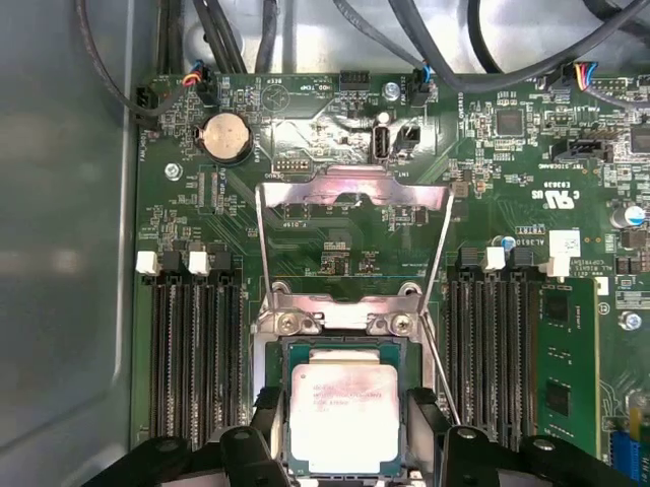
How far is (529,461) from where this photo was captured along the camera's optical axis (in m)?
0.098

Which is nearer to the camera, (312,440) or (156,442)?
(156,442)

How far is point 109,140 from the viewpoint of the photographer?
157 millimetres

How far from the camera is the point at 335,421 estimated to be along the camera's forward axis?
0.518ft

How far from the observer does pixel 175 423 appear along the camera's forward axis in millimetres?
167

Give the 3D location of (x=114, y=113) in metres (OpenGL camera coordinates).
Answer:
(-0.084, 0.054, -0.161)

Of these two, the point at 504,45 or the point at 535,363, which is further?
the point at 504,45

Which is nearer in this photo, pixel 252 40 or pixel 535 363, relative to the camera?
pixel 535 363

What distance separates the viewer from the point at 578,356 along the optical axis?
0.463 feet

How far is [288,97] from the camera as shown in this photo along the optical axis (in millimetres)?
176

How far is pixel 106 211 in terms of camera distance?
6.12 inches

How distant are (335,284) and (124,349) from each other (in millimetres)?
92

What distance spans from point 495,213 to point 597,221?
4.4 cm

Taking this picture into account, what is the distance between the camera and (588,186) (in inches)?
6.76

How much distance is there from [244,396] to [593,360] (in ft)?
0.429

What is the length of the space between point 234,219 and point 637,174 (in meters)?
0.175

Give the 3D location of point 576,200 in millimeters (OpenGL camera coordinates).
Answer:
(109, 20, -171)
